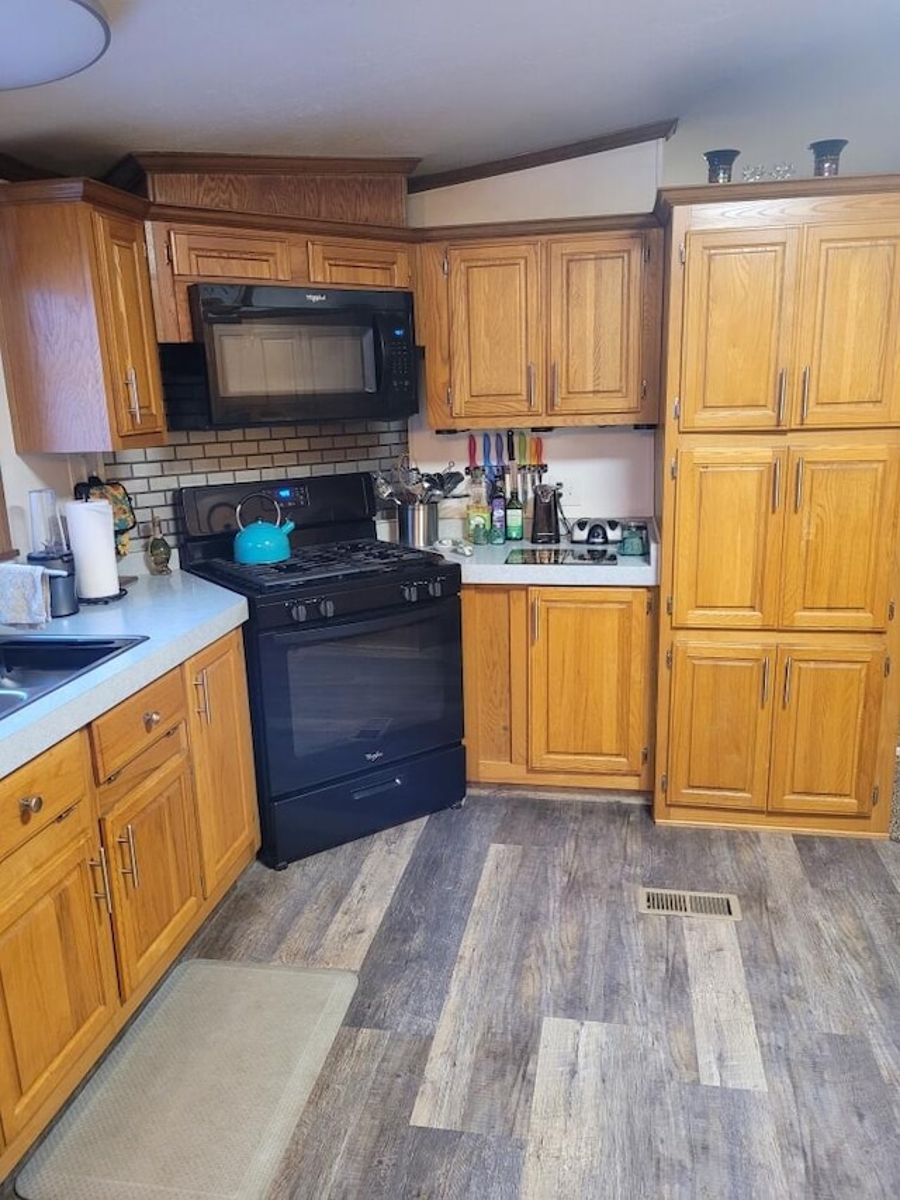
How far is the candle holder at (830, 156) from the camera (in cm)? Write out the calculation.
Endpoints: (827, 138), (827, 178)
Physical size ≈ 12.1 cm
Size in the image = 178 - 138 = 40 px
Focal length ≈ 860 px
Distance from the camera = focal length × physical size / size in the image = 860 × 12.1 / 40 = 260.1 cm
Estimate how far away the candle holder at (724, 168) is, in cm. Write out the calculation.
Endpoints: (703, 156), (739, 156)
Physical size ≈ 11.1 cm
Size in the image = 739 - 703 = 36 px
Distance from the camera = focal length × physical size / size in the image = 860 × 11.1 / 36 = 265.2 cm
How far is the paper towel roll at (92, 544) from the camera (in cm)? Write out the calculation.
Endpoints: (88, 501), (97, 601)
Physical size ≈ 29.8 cm
Size in the image = √((97 - 88)² + (601 - 501)²) = 100 px
Distance from the camera = focal length × physical size / size in the image = 860 × 29.8 / 100 = 256.3 cm
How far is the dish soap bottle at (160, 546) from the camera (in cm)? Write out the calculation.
Endpoints: (157, 517), (157, 575)
Physical size ≈ 20.1 cm
Size in the image = 575 - 517 = 58 px
Distance from the camera = focal length × physical size / size in the image = 860 × 20.1 / 58 = 298.0 cm
